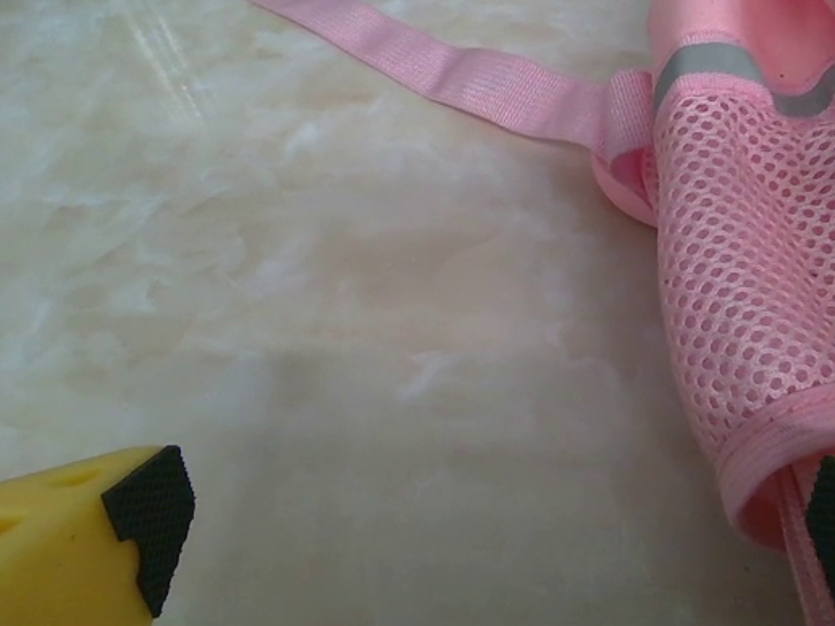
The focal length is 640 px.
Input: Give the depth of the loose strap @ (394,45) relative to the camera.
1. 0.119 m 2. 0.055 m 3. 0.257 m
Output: 3
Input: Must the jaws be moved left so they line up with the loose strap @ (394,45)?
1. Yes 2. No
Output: 1
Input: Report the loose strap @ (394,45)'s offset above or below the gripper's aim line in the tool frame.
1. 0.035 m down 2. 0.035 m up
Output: 2
